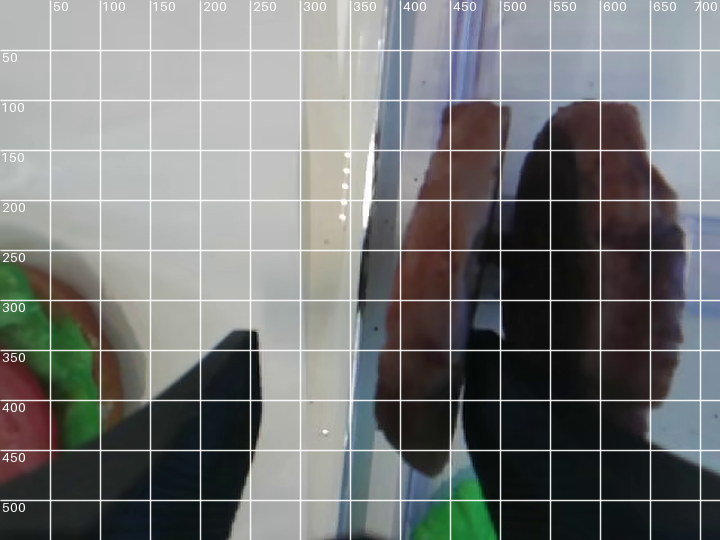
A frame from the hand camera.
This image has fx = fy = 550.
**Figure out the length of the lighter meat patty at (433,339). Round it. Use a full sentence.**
The longest measurement of the lighter meat patty at (433,339) is around 8 centimeters.

